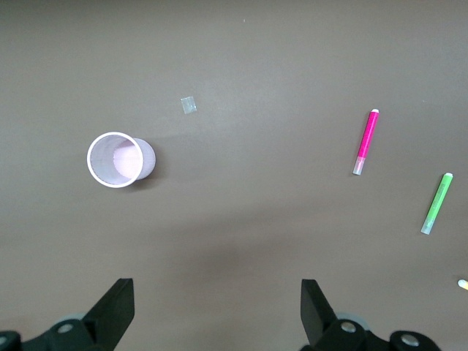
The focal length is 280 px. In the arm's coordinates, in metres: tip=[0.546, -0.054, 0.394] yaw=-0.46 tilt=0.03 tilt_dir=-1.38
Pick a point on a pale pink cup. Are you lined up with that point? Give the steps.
Pale pink cup: pixel (119, 160)
Where the gripper would land: (227, 187)
Gap right in the picture ~ -0.199 m
Gap up in the picture ~ 0.059 m
Picture right, in the arm's axes = (cos(yaw), sin(yaw)) = (cos(-0.46), sin(-0.46)) = (0.896, -0.444)
Picture up, in the arm's axes = (-sin(yaw), cos(yaw)) = (0.444, 0.896)
Move = gap right * picture right + gap up * picture up = -0.199 * (0.896, -0.444) + 0.059 * (0.444, 0.896) = (-0.152, 0.141) m
Target = tip + move = (0.546, -0.054) + (-0.152, 0.141) = (0.394, 0.087) m
Distance to move = sqrt((-0.152)**2 + 0.141**2) = 0.207 m
Lined up (within 0.02 m)? 0.207 >= 0.02, so no
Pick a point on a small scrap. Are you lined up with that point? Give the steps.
Small scrap: pixel (189, 105)
Where the gripper would land: (227, 187)
Gap right in the picture ~ -0.068 m
Gap up in the picture ~ 0.158 m
Picture right, in the arm's axes = (cos(yaw), sin(yaw)) = (cos(-0.46), sin(-0.46)) = (0.896, -0.444)
Picture up, in the arm's axes = (-sin(yaw), cos(yaw)) = (0.444, 0.896)
Move = gap right * picture right + gap up * picture up = -0.068 * (0.896, -0.444) + 0.158 * (0.444, 0.896) = (0.009, 0.172) m
Target = tip + move = (0.546, -0.054) + (0.009, 0.172) = (0.555, 0.118) m
Distance to move = sqrt(0.009**2 + 0.172**2) = 0.172 m
Lined up (within 0.02 m)? 0.172 >= 0.02, so no
